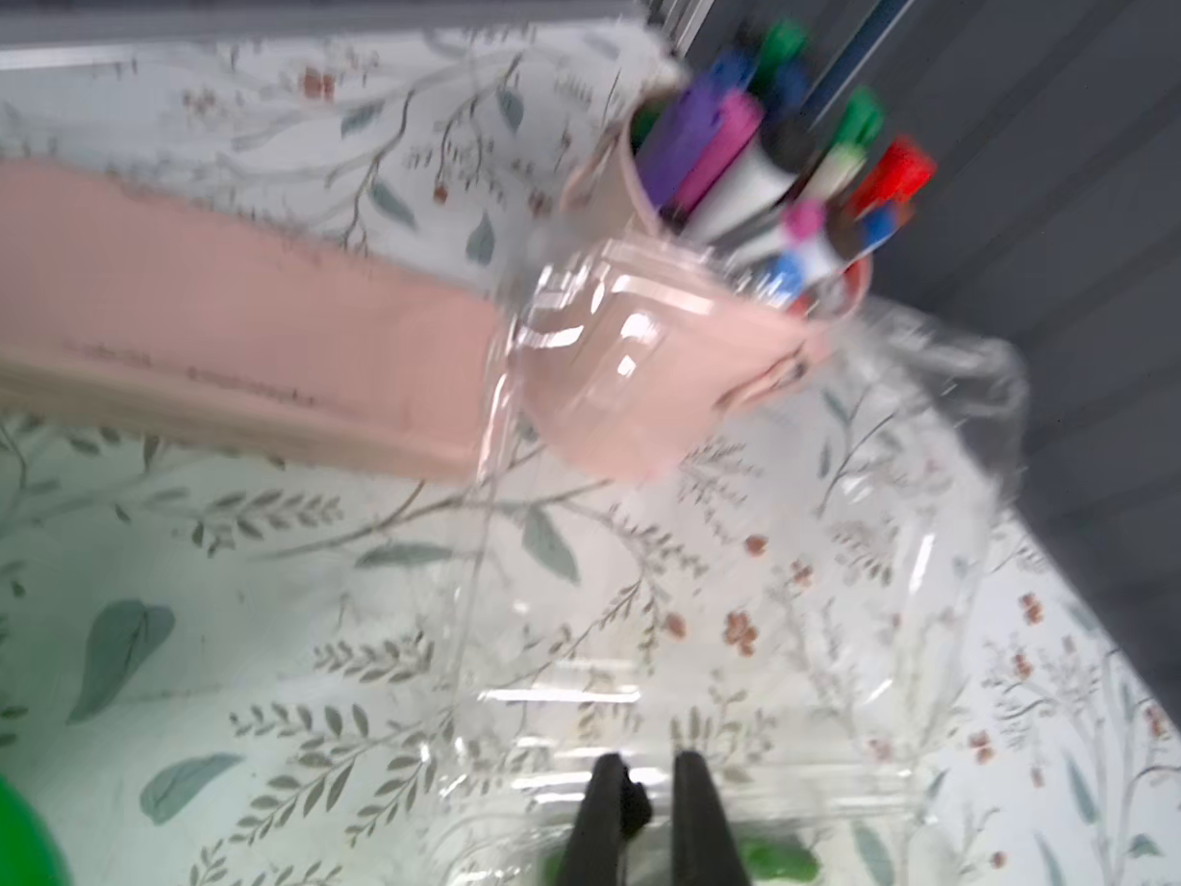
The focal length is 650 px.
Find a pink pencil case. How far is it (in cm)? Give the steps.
Position in the image: (85, 301)
Opposite edges: (180, 439), (222, 214)
Span in the image = sqrt((222 - 180)^2 + (439 - 214)^2) = 229 px
Real span: about 7.1 cm
Distance from the camera = focal length * real span / span in the image = 650 * 7.1 / 229 = 20.2 cm
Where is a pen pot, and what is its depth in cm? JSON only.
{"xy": [649, 353], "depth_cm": 20.9}
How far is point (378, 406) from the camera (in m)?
0.211
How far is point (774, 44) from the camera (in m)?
0.197
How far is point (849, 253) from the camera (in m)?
0.184
